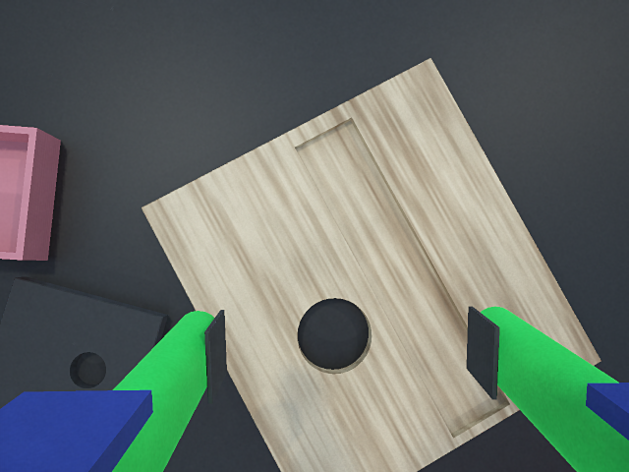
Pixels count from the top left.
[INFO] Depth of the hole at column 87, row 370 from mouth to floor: 0.7 cm
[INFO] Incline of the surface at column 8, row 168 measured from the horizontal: 0 degrees
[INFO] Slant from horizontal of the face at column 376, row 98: 0 degrees
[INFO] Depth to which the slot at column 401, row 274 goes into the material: 0.5 cm
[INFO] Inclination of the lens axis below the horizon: 85 degrees
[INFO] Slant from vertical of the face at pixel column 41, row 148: 0 degrees
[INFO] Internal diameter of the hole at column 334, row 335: 3.9 cm
